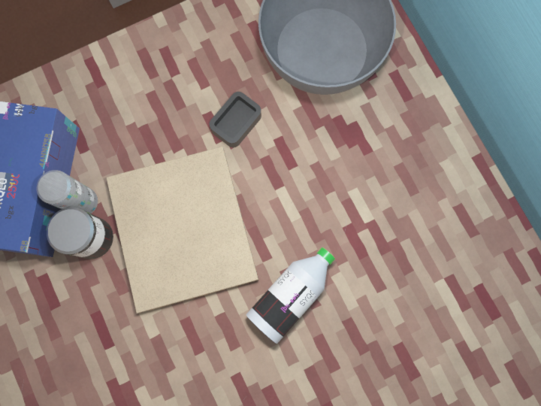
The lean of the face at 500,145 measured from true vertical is 0 deg.
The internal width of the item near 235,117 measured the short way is 4.4 cm.
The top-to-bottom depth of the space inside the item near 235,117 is 2.0 cm.
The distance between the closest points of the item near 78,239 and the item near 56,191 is 0.4 cm.
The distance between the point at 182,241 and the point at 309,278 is 22.5 cm.
